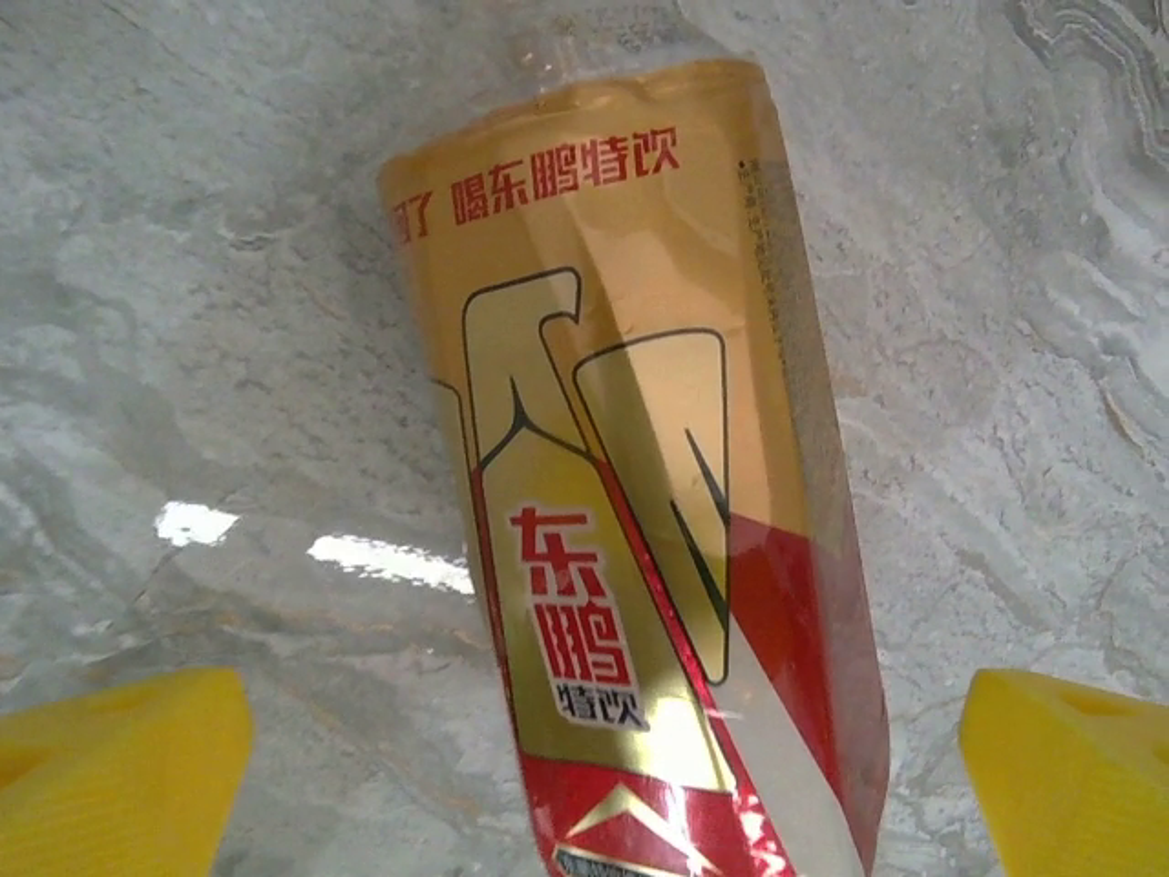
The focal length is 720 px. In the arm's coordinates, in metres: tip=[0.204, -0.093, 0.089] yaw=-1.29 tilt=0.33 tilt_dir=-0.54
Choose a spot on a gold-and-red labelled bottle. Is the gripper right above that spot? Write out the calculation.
Gold-and-red labelled bottle: pixel (640, 532)
Where the gripper would land: (579, 654)
Offset right in the image ≈ 0.008 m
Offset up in the image ≈ 0.021 m
Image right, in the arm's axes = (cos(yaw), sin(yaw)) = (cos(-1.29), sin(-1.29)) = (0.277, -0.961)
Image up, in the arm's axes = (-sin(yaw), cos(yaw)) = (0.961, 0.277)
Move = offset right · image right + offset up · image up = 0.008 · (0.277, -0.961) + 0.021 · (0.961, 0.277) = (0.022, -0.002) m
New position = tip + move = (0.204, -0.093) + (0.022, -0.002) = (0.226, -0.095) m
Distance to move = √(0.022² + (-0.002)²) = 0.022 m
Lined up (within 0.02 m)? 0.022 ≥ 0.02, so no
